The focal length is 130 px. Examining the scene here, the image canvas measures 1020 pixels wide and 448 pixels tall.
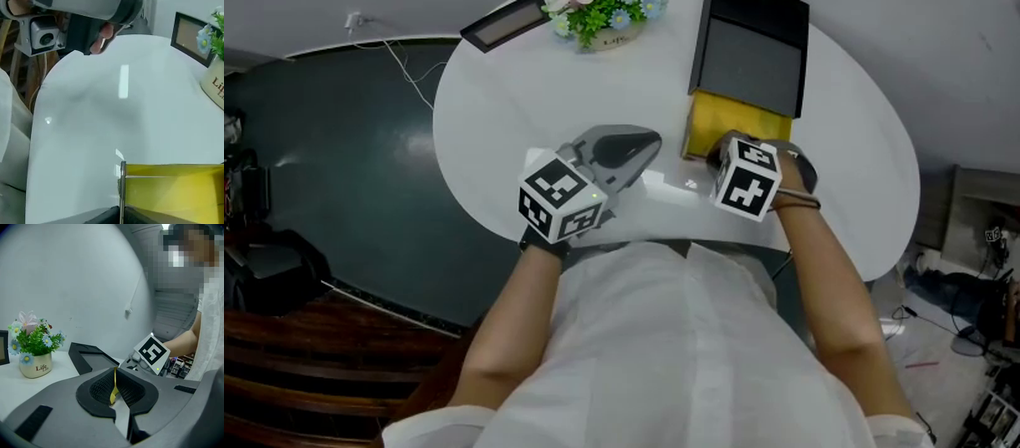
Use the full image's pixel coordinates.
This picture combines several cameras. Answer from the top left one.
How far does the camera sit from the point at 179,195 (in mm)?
115

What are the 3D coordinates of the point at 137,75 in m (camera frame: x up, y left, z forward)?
(0.084, -0.056, 0.289)

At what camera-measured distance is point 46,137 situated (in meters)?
0.208

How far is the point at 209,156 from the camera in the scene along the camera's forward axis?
15.4 cm

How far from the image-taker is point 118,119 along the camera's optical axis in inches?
8.43

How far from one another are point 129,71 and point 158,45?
0.597 ft

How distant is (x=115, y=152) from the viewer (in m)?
0.177

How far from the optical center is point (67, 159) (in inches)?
6.98

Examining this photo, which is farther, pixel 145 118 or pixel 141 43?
pixel 141 43

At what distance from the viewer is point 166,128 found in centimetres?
19.4

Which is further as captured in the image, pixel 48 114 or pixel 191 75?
pixel 191 75

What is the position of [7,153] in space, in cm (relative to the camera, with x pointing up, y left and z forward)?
(-6.1, 18.7, 18.4)

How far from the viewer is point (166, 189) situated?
0.121m

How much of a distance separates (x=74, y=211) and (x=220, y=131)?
27.1cm

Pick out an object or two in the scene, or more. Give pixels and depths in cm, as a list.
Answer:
- yellow drawer [178, 195]: 11.5 cm

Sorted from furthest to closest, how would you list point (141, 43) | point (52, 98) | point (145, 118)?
point (141, 43)
point (52, 98)
point (145, 118)

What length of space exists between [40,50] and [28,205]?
0.213 metres

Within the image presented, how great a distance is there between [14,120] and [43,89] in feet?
0.334
